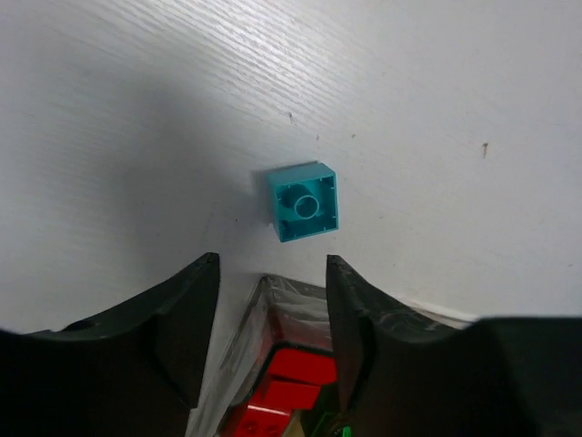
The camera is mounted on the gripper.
What distance separates the spot at [215, 158] from the camera? Report lengths in millimetres.
177 mm

Find the real distance, not the image one, between the spot at [215, 158] and the spot at [346, 292]. Report lengths in millimetres.
106 mm

Find the depth of the spot at [106, 373]. Report lengths in millimetres.
57 mm

The spot at [365, 119] or the spot at [498, 186], which one's closer?
the spot at [365, 119]

Which one is closer to the lens, the spot at [346, 292] or the spot at [228, 257], in this image?
the spot at [346, 292]

The spot at [190, 239] is how far from the camera? Report lengths in millimetres.
192 mm

Judging from the image, how far is the spot at [365, 119] from the spot at [228, 257]? Report lengths in millimetres.
105 mm

